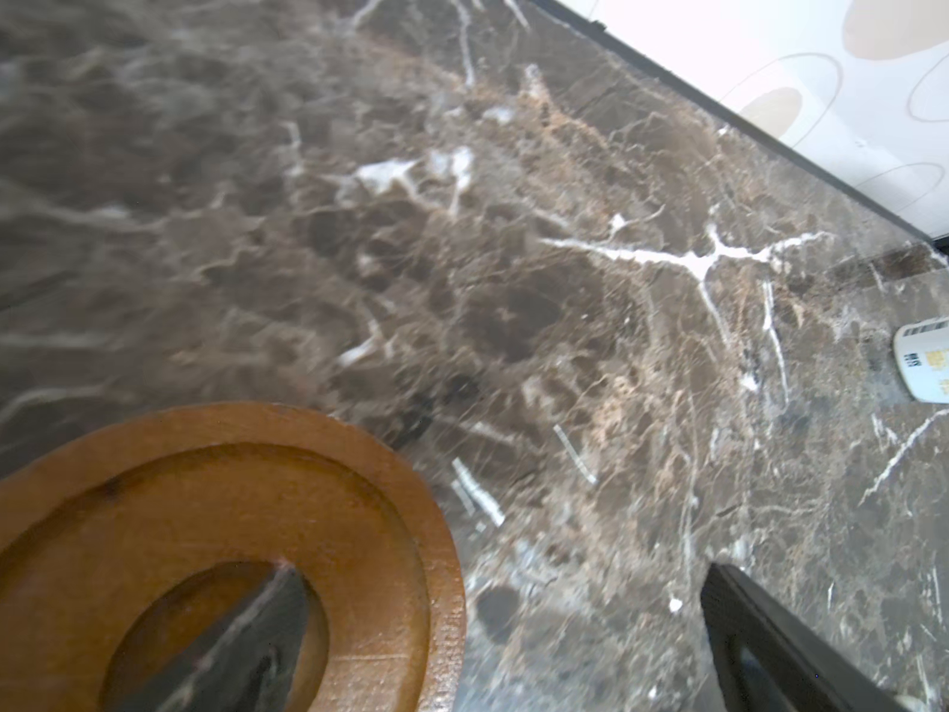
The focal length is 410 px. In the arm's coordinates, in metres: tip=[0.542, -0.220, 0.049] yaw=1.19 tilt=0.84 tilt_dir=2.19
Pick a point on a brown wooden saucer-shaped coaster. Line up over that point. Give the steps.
Brown wooden saucer-shaped coaster: pixel (94, 562)
Where the gripper would land: (470, 571)
Gap right in the image ≈ -0.077 m
Gap up in the image ≈ 0.010 m
Image right, in the arm's axes = (cos(yaw), sin(yaw)) = (cos(1.19), sin(1.19)) = (0.372, 0.928)
Image up, in the arm's axes = (-sin(yaw), cos(yaw)) = (-0.928, 0.372)
Move = gap right × image right + gap up × image up = -0.077 × (0.372, 0.928) + 0.010 × (-0.928, 0.372) = (-0.038, -0.068) m
Target = tip + move = (0.542, -0.220) + (-0.038, -0.068) = (0.504, -0.288) m
Distance to move = √((-0.038)² + (-0.068)²) = 0.078 m
Lined up to begin with (within 0.02 m)? 0.078 ≥ 0.02, so no
